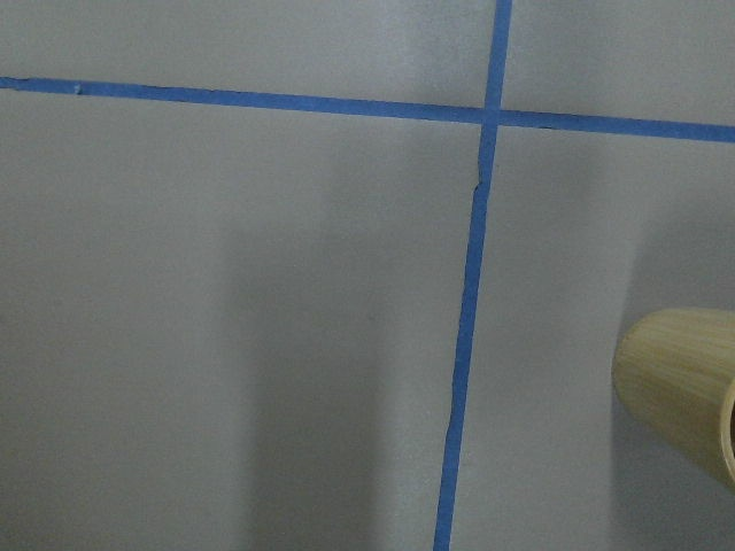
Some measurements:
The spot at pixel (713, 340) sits 0.241 m from the camera.
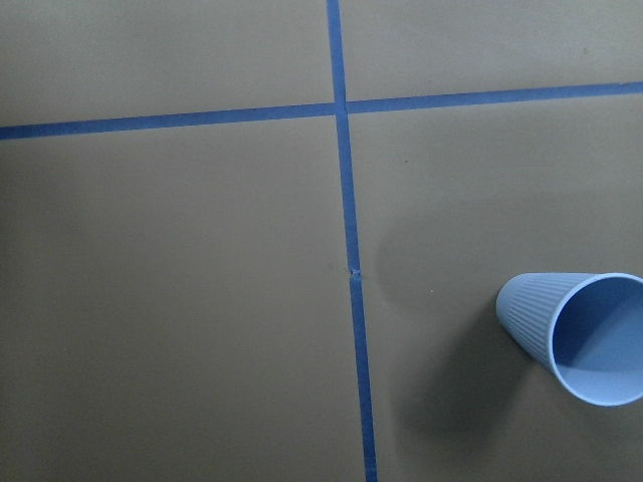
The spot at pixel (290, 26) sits 0.358 m from the camera.
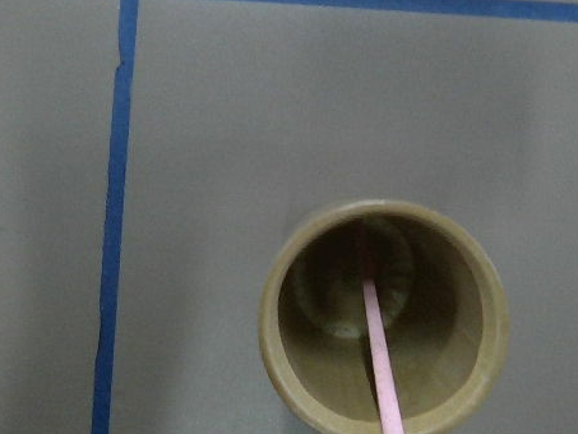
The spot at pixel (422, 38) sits 0.318 m from the camera.
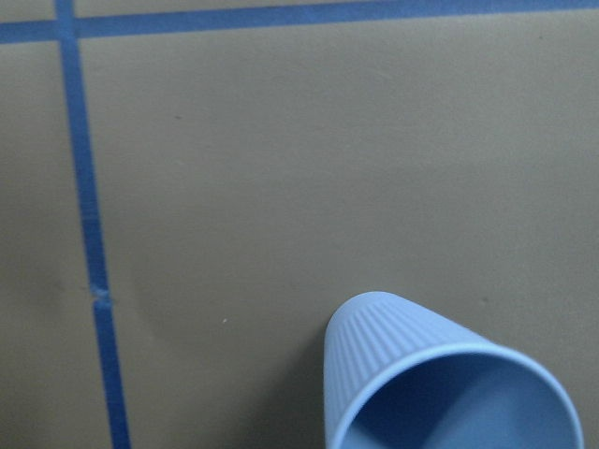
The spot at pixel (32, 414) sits 0.223 m from the camera.
